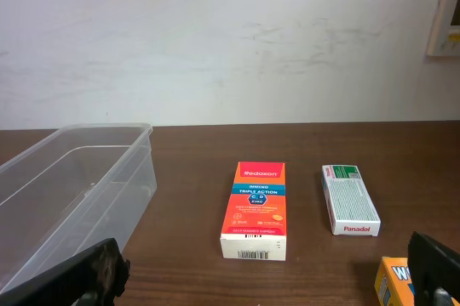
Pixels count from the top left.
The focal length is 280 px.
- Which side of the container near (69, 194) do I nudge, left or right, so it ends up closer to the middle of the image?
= left
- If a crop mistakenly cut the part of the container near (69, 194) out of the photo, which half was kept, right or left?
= right
